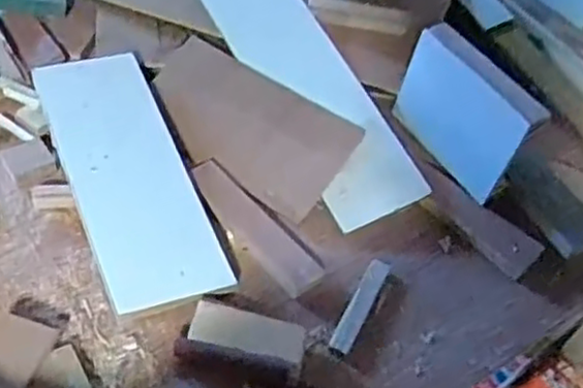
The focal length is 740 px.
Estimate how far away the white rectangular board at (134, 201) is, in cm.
71.4
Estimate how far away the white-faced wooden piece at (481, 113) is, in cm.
73.1
